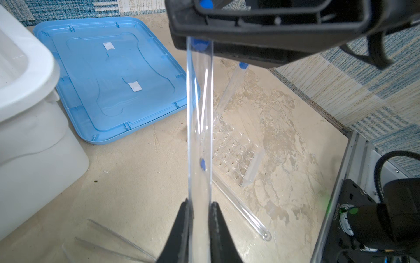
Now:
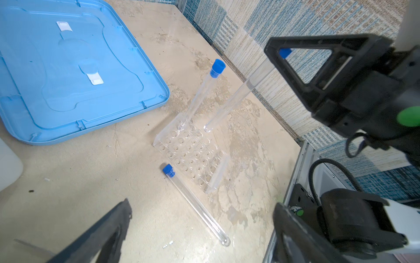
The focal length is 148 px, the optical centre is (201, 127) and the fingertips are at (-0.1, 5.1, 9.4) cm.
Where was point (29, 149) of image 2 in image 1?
[91, 148]
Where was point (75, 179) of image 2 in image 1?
[126, 172]
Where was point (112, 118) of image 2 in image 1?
[151, 119]
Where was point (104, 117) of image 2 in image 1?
[144, 118]
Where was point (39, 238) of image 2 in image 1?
[104, 219]
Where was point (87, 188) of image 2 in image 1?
[136, 180]
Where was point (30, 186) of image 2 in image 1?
[95, 177]
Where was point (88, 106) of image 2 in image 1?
[132, 110]
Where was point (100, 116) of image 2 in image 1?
[141, 118]
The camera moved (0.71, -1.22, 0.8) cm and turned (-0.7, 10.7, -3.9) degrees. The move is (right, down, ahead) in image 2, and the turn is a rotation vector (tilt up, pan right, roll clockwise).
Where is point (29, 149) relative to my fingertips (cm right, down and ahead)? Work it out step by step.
In image 1: (91, 148)
Lens distortion: small, but non-square pixels can throw off triangulation
Depth ≈ 19.6 cm
Right of the camera ≈ -23.0 cm
Down from the camera ≈ 2.9 cm
From the fingertips = (right, down, depth) - fingertips = (-23.0, 2.9, 19.6) - (-0.1, 5.1, 9.4) = (-22.9, -2.2, 10.2) cm
Between the fingers? no
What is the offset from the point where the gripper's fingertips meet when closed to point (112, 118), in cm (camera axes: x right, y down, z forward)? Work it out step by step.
In image 1: (151, 119)
Lens distortion: small
With the camera's turn undone = (151, 119) rotated by (0.7, -10.7, 3.9) degrees = (118, 112)
Disparity in x = 118 - 112 = 6 px, too small to triangulate
Depth ≈ 25.8 cm
Right of the camera ≈ -15.6 cm
Down from the camera ≈ -1.3 cm
From the fingertips = (right, down, depth) - fingertips = (-15.6, -1.3, 25.8) - (-0.1, 5.1, 9.4) = (-15.5, -6.4, 16.4) cm
Between the fingers? no
